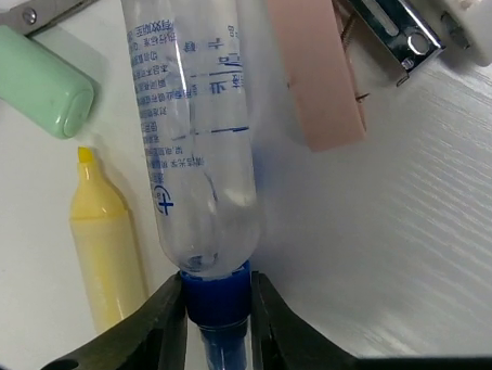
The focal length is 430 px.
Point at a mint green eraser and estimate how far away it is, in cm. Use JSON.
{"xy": [29, 77], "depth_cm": 14.3}
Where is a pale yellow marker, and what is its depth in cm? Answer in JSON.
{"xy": [99, 217], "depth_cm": 15.5}
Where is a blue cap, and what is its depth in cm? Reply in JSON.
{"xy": [219, 304], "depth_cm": 13.1}
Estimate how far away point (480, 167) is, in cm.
11.8
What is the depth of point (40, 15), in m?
0.15
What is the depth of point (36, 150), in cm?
17.0
